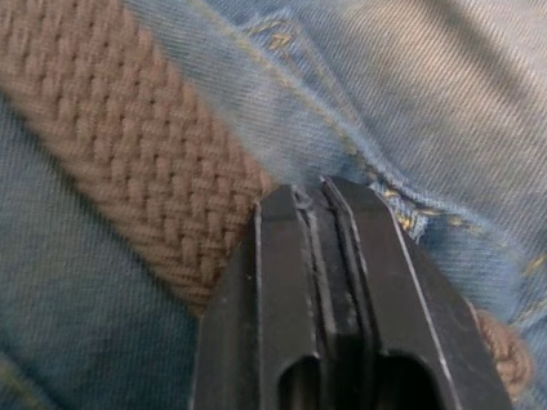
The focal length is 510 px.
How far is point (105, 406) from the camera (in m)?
0.083
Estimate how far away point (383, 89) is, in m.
0.108
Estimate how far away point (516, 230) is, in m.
0.100
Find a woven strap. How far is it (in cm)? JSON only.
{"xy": [143, 148], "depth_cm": 8.9}
